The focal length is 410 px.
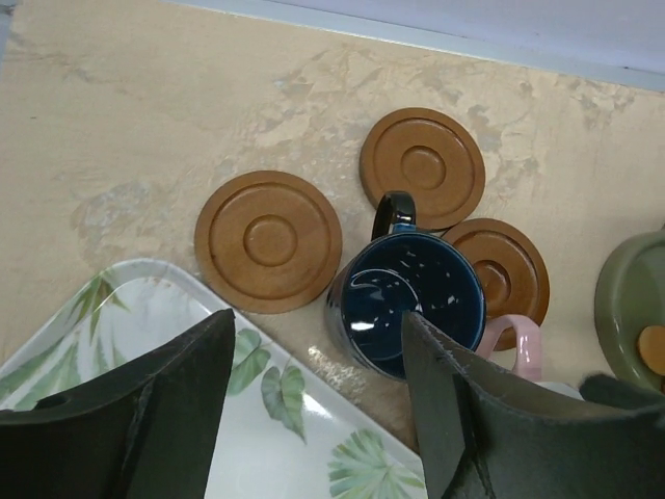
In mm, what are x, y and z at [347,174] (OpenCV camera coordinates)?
(7, -65, 337)

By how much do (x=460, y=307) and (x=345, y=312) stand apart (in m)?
0.08

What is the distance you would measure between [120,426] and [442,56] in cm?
40.1

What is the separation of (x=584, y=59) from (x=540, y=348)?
34.4 cm

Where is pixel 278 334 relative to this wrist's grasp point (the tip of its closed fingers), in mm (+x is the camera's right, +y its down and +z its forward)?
(-36, 36, 151)

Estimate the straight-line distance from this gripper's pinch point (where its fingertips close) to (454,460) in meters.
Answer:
0.07

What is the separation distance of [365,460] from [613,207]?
0.32 m

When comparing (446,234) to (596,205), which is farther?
(596,205)

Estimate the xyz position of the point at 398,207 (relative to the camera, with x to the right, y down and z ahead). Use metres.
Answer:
(0.037, -0.029, 0.255)

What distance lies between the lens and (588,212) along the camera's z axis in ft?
1.23

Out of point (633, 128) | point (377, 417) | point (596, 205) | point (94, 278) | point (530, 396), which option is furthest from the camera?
point (633, 128)

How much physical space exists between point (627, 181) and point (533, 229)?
12.2 centimetres

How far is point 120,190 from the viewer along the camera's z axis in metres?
0.30

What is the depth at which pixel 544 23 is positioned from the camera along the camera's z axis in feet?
1.28

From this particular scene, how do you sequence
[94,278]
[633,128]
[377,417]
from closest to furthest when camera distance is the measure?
1. [94,278]
2. [377,417]
3. [633,128]

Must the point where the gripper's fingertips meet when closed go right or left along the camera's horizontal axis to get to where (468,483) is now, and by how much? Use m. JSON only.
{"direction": "right", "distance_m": 0.033}

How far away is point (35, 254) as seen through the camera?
280 millimetres

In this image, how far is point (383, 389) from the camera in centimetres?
30.6

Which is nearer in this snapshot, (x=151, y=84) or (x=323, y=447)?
(x=323, y=447)

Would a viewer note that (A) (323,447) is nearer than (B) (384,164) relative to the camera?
Yes

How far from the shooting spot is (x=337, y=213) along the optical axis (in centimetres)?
32.8

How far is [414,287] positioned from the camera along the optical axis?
29.8cm

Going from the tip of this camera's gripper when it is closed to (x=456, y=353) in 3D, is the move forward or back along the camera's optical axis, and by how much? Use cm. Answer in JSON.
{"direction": "back", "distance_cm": 4.7}

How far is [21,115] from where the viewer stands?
0.30 m

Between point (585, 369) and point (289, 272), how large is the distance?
0.26 m

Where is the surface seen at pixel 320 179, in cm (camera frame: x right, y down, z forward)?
(-1.5, -6.0, 33.1)

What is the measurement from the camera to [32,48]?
0.31 metres
